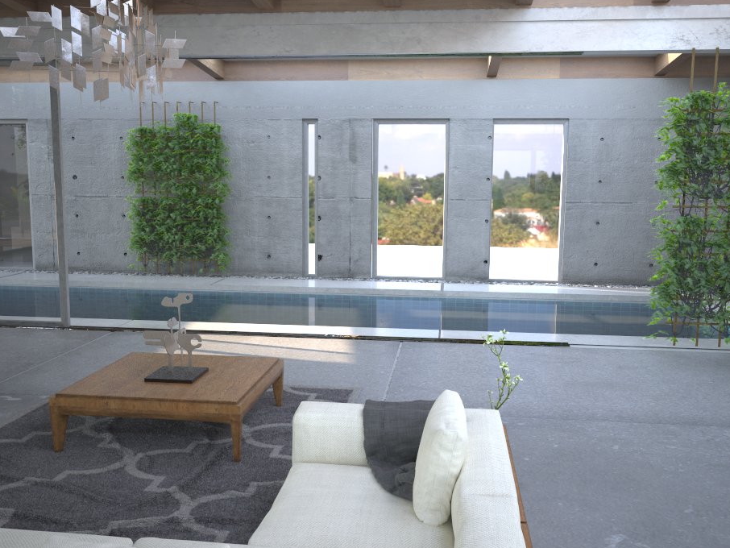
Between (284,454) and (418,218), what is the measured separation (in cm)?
743

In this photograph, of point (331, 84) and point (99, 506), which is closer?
point (99, 506)

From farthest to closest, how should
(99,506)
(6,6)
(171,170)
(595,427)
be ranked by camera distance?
(171,170), (6,6), (595,427), (99,506)

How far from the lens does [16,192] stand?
291 inches

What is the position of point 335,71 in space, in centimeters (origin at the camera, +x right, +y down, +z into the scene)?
(-45, -312, 1101)

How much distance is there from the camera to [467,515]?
89.4 inches

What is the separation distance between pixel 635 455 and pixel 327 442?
1967mm

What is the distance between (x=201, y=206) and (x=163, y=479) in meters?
7.92

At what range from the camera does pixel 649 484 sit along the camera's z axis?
3734mm

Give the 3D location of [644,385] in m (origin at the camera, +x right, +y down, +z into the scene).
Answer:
(2.17, 0.87, 5.55)

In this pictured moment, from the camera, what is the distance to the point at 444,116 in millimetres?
10808

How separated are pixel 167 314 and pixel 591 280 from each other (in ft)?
20.5

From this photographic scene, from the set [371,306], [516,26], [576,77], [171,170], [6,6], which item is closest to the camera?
[516,26]

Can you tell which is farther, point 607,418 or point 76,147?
point 76,147

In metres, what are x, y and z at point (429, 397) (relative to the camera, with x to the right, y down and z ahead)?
(0.47, 0.90, 5.20)

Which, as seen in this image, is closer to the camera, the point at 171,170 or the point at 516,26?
the point at 516,26

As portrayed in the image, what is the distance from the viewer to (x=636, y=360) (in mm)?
6328

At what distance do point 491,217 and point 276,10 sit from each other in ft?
17.6

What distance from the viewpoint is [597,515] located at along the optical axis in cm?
339

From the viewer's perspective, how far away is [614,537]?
3180 millimetres

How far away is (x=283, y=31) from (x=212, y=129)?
4.66 metres

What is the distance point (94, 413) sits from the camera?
403cm

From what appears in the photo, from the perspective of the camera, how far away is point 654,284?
10.8 meters
